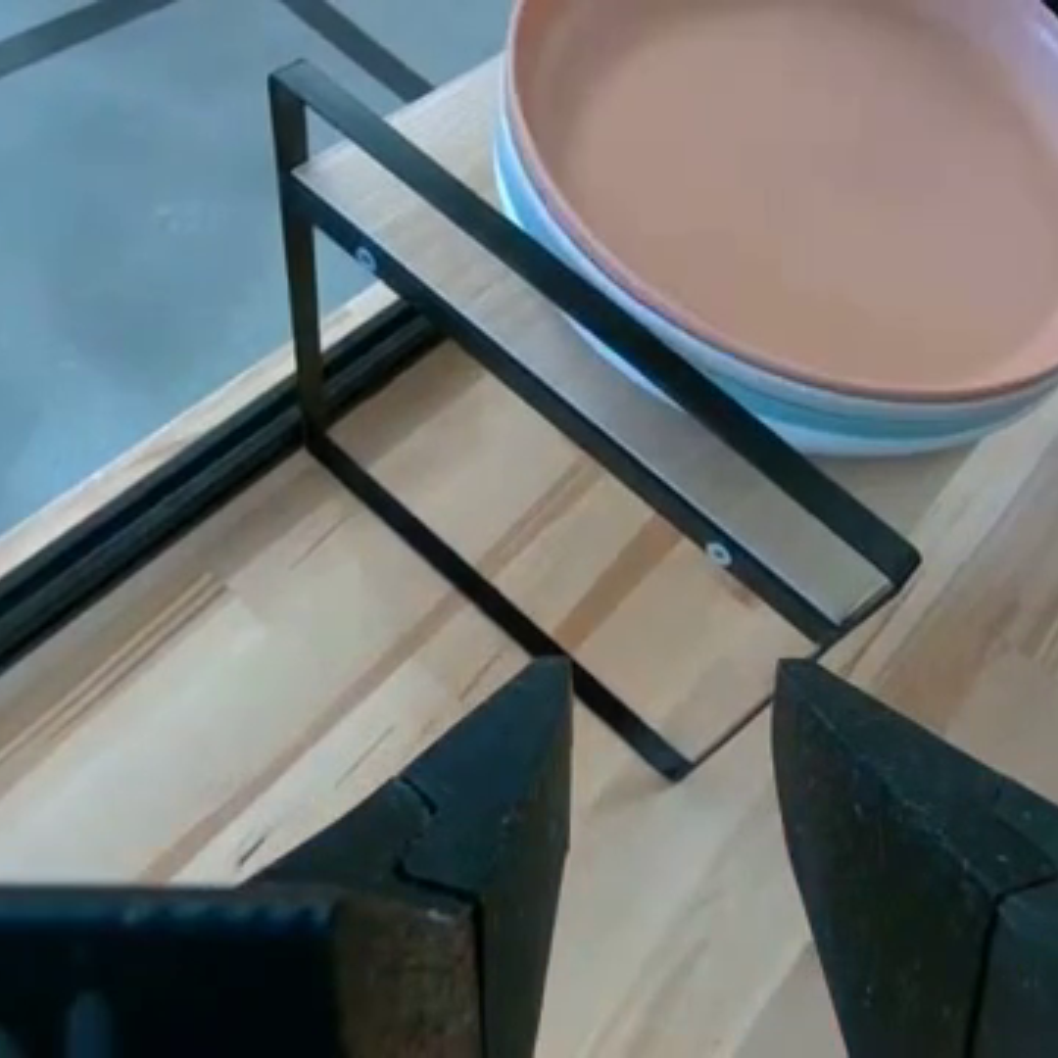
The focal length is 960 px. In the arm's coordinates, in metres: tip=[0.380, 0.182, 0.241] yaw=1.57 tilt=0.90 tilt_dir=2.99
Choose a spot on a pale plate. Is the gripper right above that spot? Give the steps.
Pale plate: at (833, 421)
Where the gripper would land: (498, 967)
Offset right in the picture ≈ 0.060 m
Offset up in the picture ≈ 0.103 m
Picture right, in the arm's axes = (cos(yaw), sin(yaw)) = (cos(1.57), sin(1.57)) = (0.001, 1.000)
Picture up, in the arm's axes = (-sin(yaw), cos(yaw)) = (-1.000, 0.001)
Move = offset right * picture right + offset up * picture up = 0.060 * (0.001, 1.000) + 0.103 * (-1.000, 0.001) = (-0.103, 0.060) m
New position = tip + move = (0.380, 0.182) + (-0.103, 0.060) = (0.277, 0.242) m
Length of the move = sqrt((-0.103)^2 + 0.060^2) = 0.119 m
Lined up (within 0.02 m)? 0.119 >= 0.02, so no
